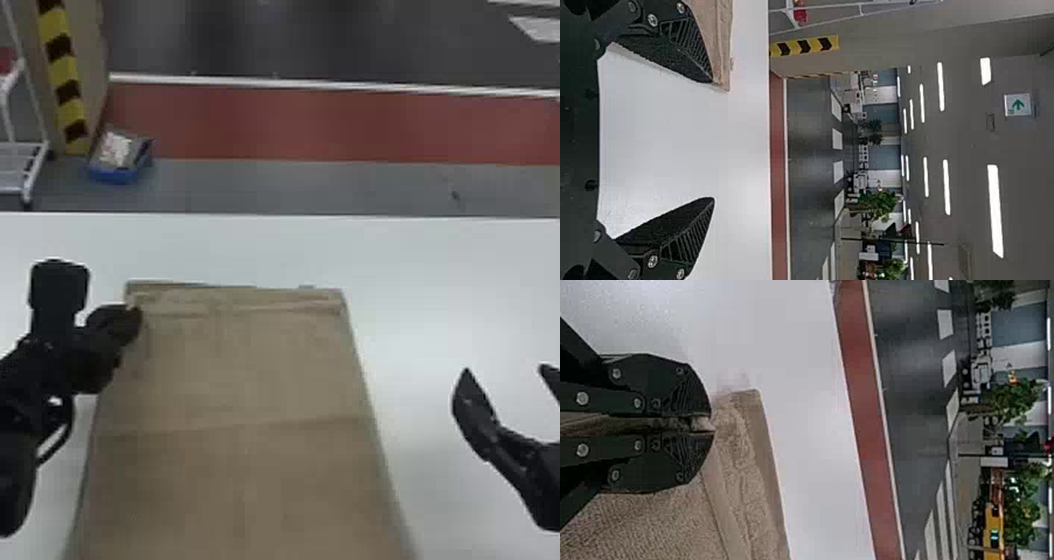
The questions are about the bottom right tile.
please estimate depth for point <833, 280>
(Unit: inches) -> About 72.4 inches
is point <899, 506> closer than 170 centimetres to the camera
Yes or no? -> No
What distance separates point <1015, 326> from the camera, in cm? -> About 1156.0 centimetres
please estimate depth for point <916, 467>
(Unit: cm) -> About 396.8 centimetres
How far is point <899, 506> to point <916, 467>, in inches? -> About 34.1 inches
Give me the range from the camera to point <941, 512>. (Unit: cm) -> About 520.1 centimetres
